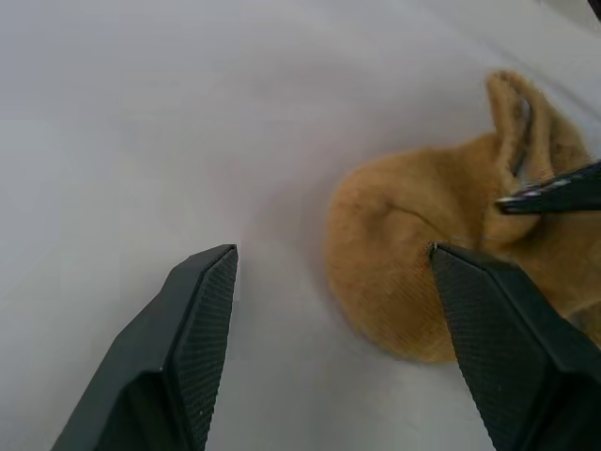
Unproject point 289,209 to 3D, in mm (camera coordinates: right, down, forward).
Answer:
(-3, -6, 123)

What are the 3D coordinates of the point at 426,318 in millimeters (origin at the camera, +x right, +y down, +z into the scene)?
(36, 26, 104)

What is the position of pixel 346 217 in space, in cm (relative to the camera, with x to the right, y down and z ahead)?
(1.4, -0.3, 11.2)

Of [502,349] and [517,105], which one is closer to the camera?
[502,349]

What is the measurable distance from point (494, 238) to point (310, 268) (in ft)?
0.185

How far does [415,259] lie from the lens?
106mm

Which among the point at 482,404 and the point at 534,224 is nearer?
the point at 482,404

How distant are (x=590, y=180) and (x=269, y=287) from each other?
8.4 centimetres

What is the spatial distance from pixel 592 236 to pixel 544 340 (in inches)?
2.83

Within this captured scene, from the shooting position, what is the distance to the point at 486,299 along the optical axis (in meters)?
0.073

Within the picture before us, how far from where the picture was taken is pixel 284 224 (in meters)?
0.120

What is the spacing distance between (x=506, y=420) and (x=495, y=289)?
0.023 m

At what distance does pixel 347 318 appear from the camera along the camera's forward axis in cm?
10.6

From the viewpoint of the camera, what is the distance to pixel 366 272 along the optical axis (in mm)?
107

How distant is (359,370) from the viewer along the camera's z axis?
10.5 cm

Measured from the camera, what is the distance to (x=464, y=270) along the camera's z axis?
0.084 m

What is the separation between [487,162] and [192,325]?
0.107 metres

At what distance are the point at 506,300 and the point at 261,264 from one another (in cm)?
6.6

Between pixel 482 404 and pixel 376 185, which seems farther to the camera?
pixel 376 185

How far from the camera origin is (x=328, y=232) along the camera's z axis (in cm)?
11.7

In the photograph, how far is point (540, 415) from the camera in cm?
6.0
